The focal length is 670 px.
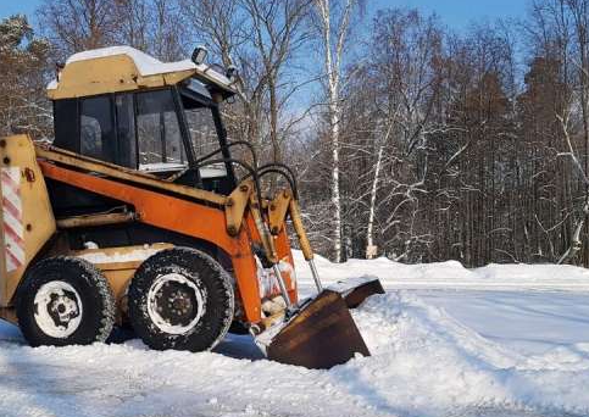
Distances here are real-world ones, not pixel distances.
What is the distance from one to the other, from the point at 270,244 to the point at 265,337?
0.93 metres

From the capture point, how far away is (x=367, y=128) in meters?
26.2

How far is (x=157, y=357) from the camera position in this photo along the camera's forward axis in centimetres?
537

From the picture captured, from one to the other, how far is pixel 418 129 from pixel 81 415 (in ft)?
93.4

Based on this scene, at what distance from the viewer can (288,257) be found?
6725 millimetres

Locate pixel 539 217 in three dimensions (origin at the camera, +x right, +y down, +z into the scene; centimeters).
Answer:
(1160, 46, 3302)

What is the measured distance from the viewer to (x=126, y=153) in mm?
6417

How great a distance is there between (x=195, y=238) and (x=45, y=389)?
1994 mm

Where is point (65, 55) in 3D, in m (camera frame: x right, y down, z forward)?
(-9.07, -6.06, 25.86)

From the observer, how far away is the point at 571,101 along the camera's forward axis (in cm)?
2829

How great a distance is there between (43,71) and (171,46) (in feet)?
23.9

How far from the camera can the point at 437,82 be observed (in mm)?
32293

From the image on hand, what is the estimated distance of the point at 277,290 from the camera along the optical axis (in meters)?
6.55

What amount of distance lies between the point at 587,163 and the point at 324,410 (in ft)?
83.0

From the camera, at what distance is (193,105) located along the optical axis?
21.8 feet

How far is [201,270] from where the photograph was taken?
559cm

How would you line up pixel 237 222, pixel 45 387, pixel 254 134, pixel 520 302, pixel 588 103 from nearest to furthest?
pixel 45 387, pixel 237 222, pixel 520 302, pixel 254 134, pixel 588 103

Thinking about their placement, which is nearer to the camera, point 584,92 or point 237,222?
point 237,222

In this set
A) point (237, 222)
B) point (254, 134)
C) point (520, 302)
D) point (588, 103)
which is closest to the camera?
point (237, 222)

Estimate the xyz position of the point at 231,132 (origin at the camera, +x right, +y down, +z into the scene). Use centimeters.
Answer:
(-198, -236, 2068)

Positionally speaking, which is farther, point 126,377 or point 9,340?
point 9,340

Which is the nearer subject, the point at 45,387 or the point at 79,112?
the point at 45,387

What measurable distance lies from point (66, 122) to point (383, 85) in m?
24.3
